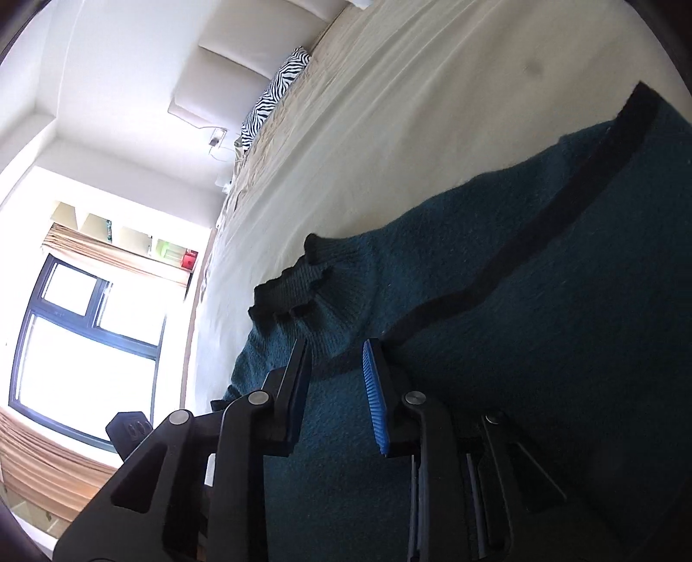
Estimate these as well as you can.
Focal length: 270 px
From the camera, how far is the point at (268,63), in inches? Around 41.3 in.
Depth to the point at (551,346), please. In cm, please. About 6.9 cm.
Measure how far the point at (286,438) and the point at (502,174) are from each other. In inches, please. About 5.5 in, straight-line.
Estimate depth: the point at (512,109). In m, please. Its depth is about 0.110 m.
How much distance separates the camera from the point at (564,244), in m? 0.074 m from the camera.
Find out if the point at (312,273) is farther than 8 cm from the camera Yep
